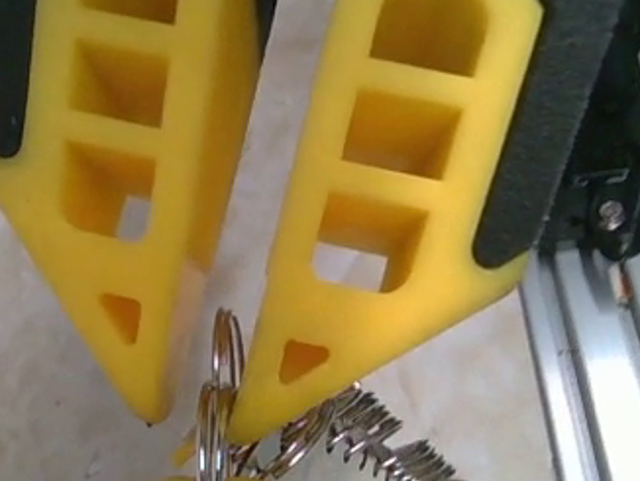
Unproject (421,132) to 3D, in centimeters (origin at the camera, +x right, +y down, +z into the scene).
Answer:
(1.1, -1.2, 8.7)

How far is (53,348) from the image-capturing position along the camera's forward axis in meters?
0.418

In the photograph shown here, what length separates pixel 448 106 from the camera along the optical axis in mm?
80

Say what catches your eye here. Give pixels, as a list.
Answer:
- keyring (218, 372)

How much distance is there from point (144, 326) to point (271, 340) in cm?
1.5

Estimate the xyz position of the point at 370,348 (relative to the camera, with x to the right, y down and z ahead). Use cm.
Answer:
(0.5, 1.2, 8.6)

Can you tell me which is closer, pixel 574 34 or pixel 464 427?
pixel 574 34

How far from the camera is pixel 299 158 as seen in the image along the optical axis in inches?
3.18

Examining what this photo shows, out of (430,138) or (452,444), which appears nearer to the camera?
(430,138)

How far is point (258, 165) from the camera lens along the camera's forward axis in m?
0.463

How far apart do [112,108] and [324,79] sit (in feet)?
0.095

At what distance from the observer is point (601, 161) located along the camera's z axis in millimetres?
414

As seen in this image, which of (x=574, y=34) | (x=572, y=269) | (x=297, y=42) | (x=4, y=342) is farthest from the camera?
(x=297, y=42)

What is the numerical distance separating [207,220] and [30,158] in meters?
0.025

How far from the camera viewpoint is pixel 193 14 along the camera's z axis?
0.080m

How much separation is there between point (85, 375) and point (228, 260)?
0.101 metres

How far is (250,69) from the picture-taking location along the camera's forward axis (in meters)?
0.112

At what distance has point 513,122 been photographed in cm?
8.2
